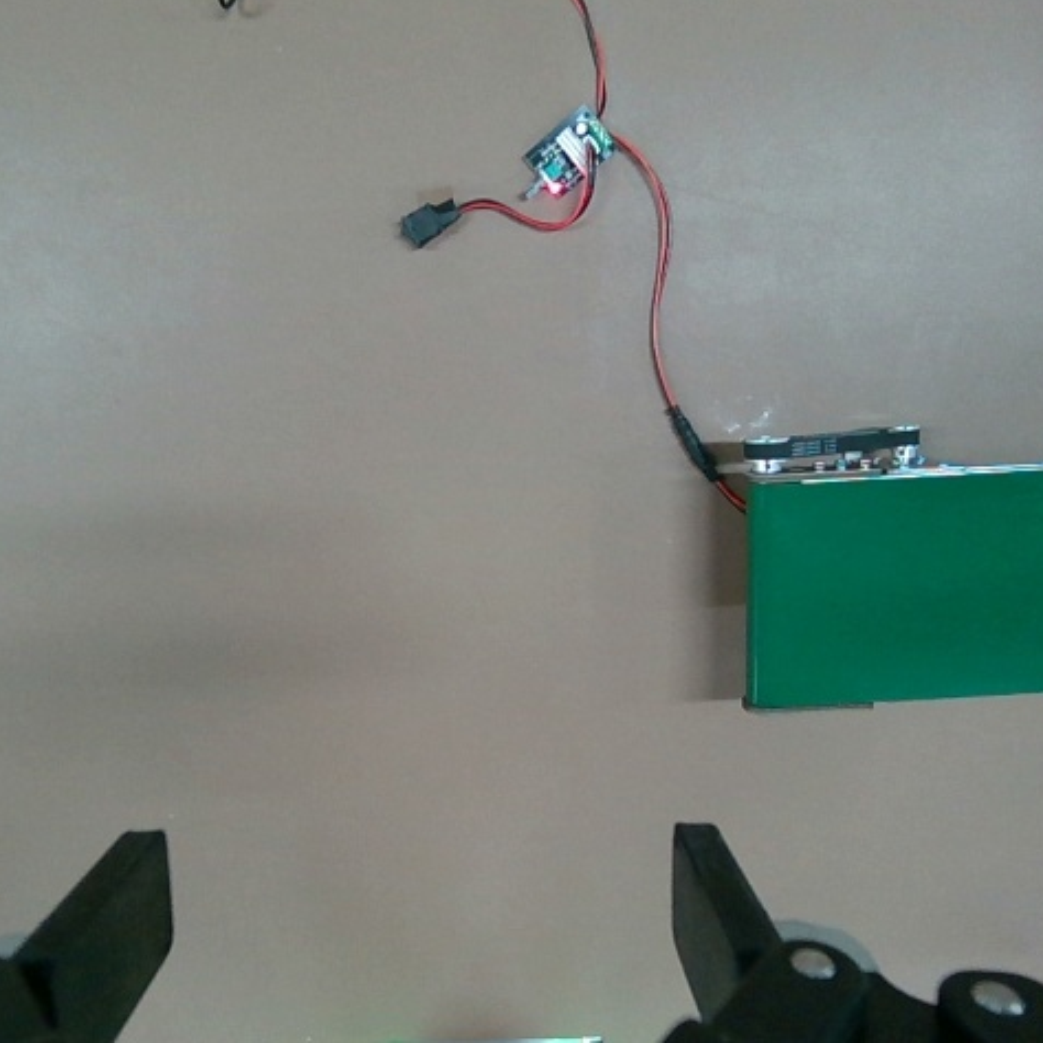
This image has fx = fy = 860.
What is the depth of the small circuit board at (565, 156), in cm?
52.0
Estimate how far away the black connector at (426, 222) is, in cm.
56.8
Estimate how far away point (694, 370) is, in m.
0.581
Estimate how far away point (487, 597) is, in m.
0.613
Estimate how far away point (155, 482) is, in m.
0.595
